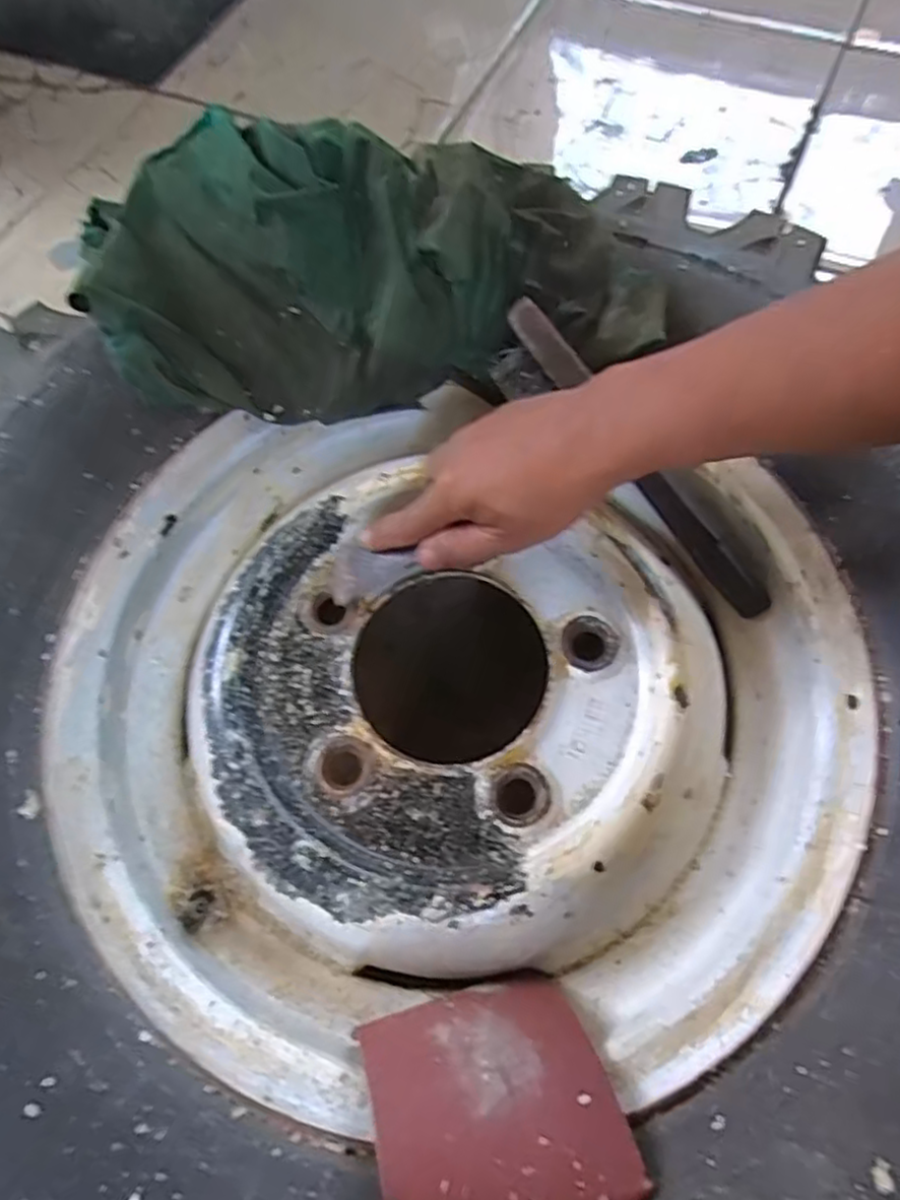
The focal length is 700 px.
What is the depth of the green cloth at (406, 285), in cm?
44.0
